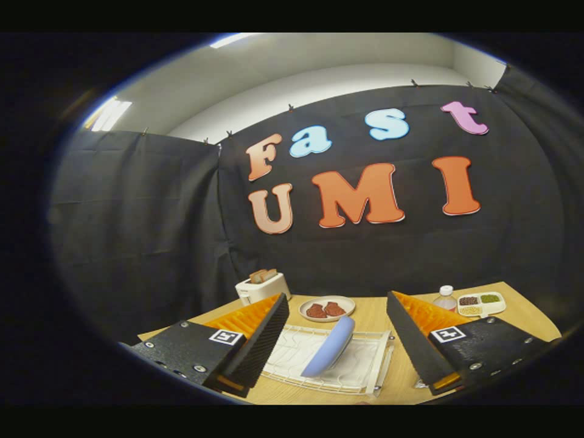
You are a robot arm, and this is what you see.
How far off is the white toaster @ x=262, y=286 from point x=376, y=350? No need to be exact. 0.44 m
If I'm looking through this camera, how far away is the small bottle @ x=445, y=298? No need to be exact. 0.31 m
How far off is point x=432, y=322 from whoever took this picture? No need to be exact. 0.07 m
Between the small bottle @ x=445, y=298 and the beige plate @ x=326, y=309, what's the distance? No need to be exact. 0.42 m
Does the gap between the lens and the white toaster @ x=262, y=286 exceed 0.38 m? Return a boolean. true
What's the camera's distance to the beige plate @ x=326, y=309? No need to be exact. 0.63 m
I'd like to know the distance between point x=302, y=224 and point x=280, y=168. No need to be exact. 0.33 m
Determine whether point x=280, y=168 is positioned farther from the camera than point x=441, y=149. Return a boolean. true
